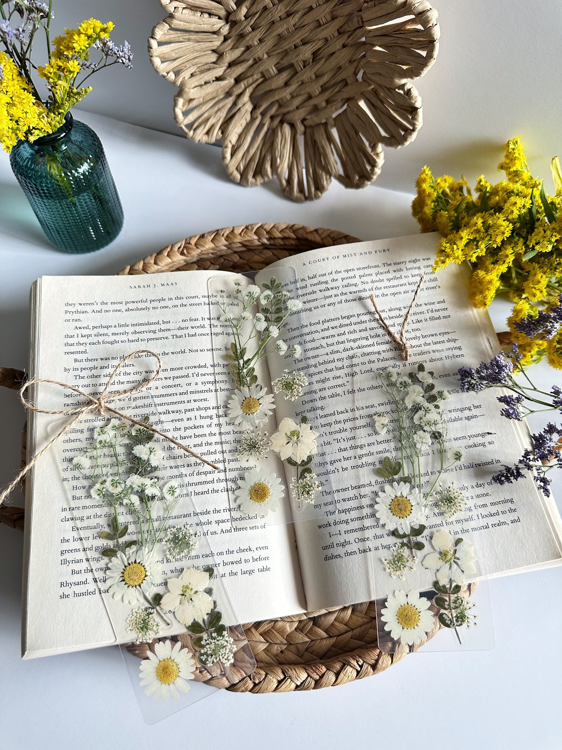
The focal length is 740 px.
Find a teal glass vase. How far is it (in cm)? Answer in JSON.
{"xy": [70, 187], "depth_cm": 44.4}
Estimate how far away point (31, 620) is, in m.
0.37
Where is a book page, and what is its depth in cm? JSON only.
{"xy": [185, 415], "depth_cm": 41.3}
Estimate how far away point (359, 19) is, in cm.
42.0
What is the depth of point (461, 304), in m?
0.45
